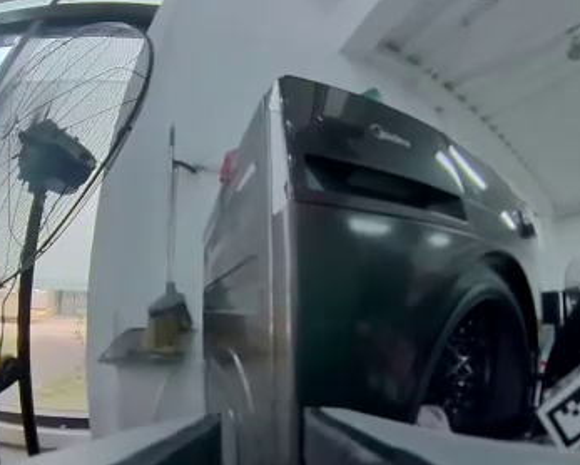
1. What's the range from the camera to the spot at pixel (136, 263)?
0.749 meters
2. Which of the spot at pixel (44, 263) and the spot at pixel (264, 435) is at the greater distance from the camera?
the spot at pixel (44, 263)
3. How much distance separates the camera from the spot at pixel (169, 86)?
1.025 meters
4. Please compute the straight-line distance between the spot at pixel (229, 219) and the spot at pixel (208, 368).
0.331 meters
